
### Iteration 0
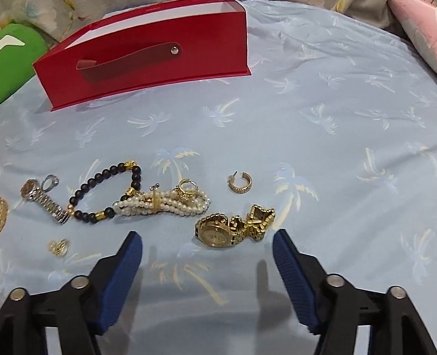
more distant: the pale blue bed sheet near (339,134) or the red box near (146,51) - the red box
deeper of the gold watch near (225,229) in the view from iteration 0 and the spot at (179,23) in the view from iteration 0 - the spot at (179,23) in the view from iteration 0

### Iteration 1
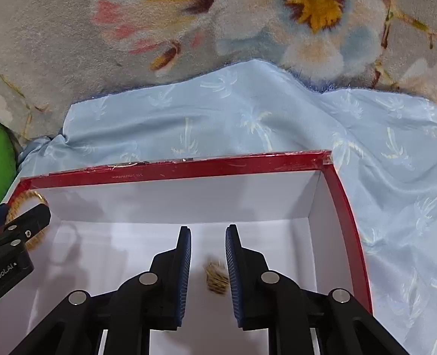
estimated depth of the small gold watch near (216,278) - 19.7 centimetres
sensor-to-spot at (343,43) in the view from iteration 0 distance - 40.2 centimetres
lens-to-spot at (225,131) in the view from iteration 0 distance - 22.1 centimetres
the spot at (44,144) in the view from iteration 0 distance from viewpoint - 24.3 centimetres
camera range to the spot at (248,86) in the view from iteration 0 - 27.7 centimetres
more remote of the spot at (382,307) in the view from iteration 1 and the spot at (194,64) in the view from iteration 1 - the spot at (194,64) in the view from iteration 1
